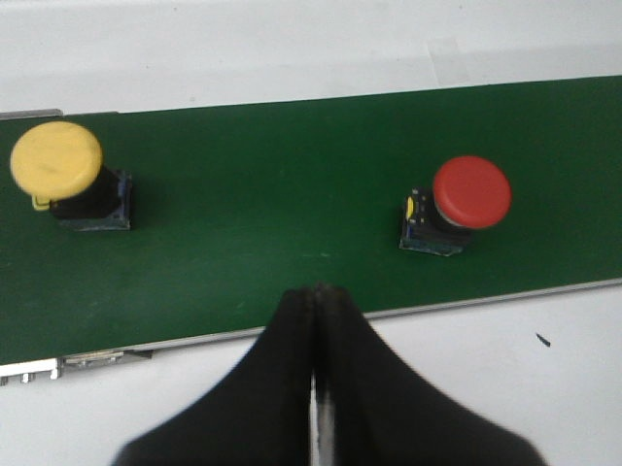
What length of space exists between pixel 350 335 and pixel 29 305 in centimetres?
24.0

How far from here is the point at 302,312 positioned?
0.346 ft

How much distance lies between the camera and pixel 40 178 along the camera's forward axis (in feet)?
0.705

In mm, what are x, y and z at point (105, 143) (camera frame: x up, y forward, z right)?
(43, 299, -129)

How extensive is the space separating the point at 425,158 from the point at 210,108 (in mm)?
147

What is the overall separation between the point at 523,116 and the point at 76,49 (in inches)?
13.90

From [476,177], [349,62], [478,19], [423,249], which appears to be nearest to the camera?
[476,177]

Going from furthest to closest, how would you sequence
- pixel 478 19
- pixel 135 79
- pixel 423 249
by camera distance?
pixel 478 19
pixel 135 79
pixel 423 249

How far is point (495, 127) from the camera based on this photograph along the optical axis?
333 millimetres

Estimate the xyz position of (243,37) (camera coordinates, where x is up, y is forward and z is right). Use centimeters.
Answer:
(15.2, 41.6, -5.9)

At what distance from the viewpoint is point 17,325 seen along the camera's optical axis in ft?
0.857

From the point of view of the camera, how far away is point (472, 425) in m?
0.063

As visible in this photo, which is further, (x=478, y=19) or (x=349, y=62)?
(x=478, y=19)

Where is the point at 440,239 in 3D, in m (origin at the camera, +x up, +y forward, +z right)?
(-0.016, 0.274, 0.074)

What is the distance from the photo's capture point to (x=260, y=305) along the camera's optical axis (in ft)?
0.915

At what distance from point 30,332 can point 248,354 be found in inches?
9.01

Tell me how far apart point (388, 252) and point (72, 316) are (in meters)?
0.186

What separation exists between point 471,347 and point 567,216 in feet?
0.382

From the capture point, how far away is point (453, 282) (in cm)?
29.5

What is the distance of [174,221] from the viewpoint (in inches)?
11.38

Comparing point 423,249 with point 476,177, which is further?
point 423,249

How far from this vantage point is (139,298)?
0.895ft

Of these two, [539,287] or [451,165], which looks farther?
[539,287]
